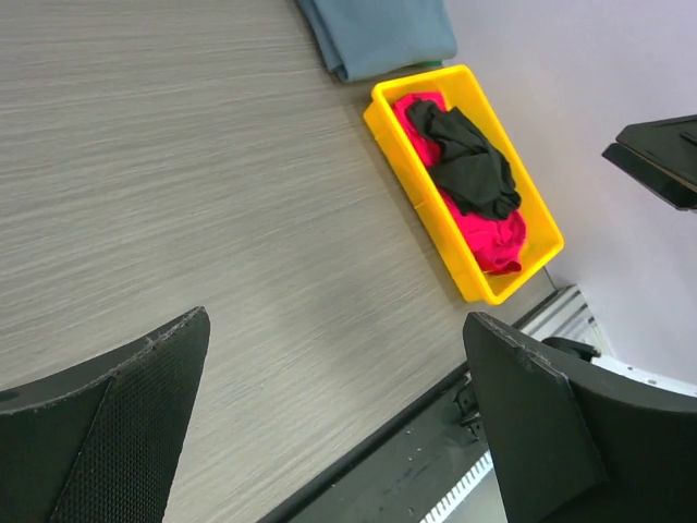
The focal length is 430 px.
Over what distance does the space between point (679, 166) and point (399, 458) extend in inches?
17.18

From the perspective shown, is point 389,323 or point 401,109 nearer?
point 389,323

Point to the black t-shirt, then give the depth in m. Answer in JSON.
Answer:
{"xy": [471, 163], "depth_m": 0.662}

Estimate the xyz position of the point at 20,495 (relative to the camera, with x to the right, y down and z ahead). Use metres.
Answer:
(-0.048, 0.034, 0.062)

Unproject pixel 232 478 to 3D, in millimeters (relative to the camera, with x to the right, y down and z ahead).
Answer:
(-121, 223, 440)

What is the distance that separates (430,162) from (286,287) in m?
0.309

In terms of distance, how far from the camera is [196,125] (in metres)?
0.530

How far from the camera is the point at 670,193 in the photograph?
14.17 inches

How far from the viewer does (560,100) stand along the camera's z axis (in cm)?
75.5

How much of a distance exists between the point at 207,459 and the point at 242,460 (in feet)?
0.120

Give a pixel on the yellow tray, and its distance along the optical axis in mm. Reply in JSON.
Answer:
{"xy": [419, 202], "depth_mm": 659}

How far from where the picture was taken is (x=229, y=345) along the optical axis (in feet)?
1.561

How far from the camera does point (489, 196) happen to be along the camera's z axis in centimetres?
68.0

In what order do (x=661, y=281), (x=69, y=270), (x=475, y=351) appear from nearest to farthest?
(x=475, y=351) → (x=69, y=270) → (x=661, y=281)

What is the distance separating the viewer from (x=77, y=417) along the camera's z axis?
0.074 m

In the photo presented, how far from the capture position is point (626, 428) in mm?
66

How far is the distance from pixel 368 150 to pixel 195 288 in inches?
13.52

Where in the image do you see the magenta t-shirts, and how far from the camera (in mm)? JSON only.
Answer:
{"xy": [486, 230], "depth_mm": 707}

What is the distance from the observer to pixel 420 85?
0.711m

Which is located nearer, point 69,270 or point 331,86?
point 69,270
